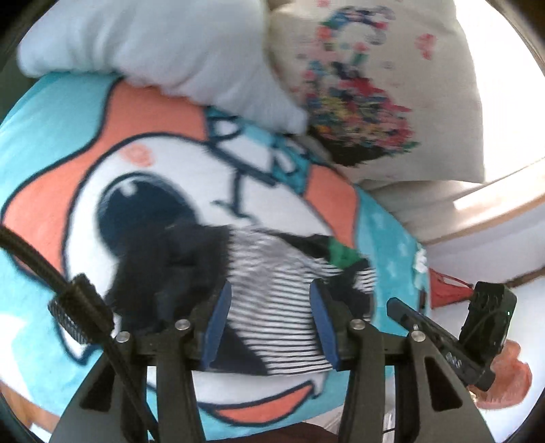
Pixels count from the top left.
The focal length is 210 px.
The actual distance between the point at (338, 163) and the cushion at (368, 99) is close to fourteen centimetres.
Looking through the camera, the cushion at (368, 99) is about seventeen centimetres away.
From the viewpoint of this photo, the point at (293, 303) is twenty-one centimetres away.
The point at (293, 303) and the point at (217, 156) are eighteen centimetres apart.
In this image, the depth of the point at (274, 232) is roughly twenty-two centimetres.
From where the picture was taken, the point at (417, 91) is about thirteen centimetres away.
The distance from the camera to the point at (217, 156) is twenty-two centimetres.
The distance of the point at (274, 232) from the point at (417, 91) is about twenty-one centimetres.
